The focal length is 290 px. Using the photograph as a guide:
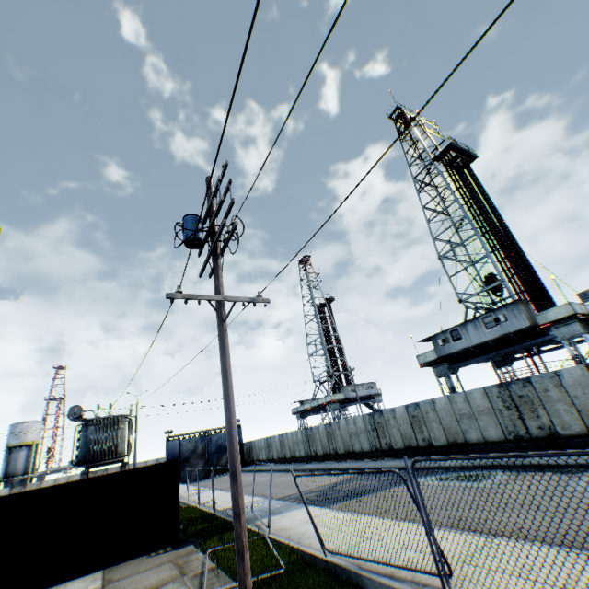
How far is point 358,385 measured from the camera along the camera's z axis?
4562 cm

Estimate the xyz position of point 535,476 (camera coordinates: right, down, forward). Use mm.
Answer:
(9442, 7131, 11555)

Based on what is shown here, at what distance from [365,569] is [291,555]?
2501 millimetres

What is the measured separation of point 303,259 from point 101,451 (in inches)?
1867

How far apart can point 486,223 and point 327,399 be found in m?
30.8

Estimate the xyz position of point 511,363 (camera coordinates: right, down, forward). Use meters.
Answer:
(21.64, 6.85, 29.41)

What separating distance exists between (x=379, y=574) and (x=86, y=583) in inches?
383

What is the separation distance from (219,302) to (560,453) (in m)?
6.14

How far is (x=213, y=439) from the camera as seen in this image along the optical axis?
4462 centimetres

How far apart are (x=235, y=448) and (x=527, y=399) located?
55.1 ft

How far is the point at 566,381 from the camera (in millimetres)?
14062

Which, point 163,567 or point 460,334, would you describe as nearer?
point 163,567

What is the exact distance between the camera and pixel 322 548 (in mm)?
7875

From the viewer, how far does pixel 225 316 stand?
6.52 m

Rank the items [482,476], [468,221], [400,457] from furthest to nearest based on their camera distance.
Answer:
1. [468,221]
2. [400,457]
3. [482,476]

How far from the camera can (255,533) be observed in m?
10.9

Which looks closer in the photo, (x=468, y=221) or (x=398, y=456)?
(x=398, y=456)

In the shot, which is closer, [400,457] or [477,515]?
[477,515]

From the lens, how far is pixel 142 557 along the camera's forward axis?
1098 centimetres

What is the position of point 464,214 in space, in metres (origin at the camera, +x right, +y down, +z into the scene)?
(15.25, -7.15, 26.45)

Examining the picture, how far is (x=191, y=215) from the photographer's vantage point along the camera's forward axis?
775 cm

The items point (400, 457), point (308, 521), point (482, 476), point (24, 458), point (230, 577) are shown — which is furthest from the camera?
point (24, 458)

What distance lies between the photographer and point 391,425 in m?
22.8
